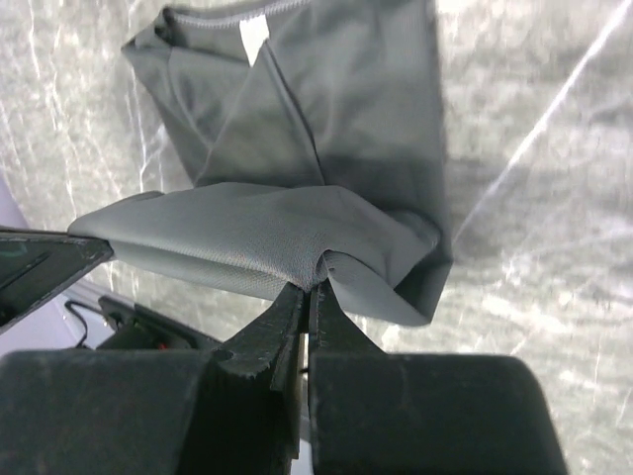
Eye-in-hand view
Input: Of the spot at (x=409, y=159) and the spot at (x=114, y=308), which has the smaller depth? Reply in plain English.
Output: Between the spot at (x=409, y=159) and the spot at (x=114, y=308), the lens is nearest to the spot at (x=409, y=159).
Input: Less than 270 millimetres from the camera: is that where the spot at (x=215, y=261) is?
Output: Yes.
Input: Compute the depth of the spot at (x=616, y=34) in camera coordinates. Reply in plain English.
Output: Seen from the camera, the spot at (x=616, y=34) lies at a depth of 163 millimetres.
Input: Camera-to-spot at (x=383, y=105) range? Reply in plain English.
Output: From the look of it, the spot at (x=383, y=105) is 224 millimetres from the camera.
Input: Please give distance of the spot at (x=383, y=105) from the spot at (x=409, y=159). Reply in plain English.
Output: From the spot at (x=383, y=105) to the spot at (x=409, y=159) it is 35 millimetres.
Input: Find out if the spot at (x=317, y=271) is farther than 70 millimetres from the camera
Output: Yes.
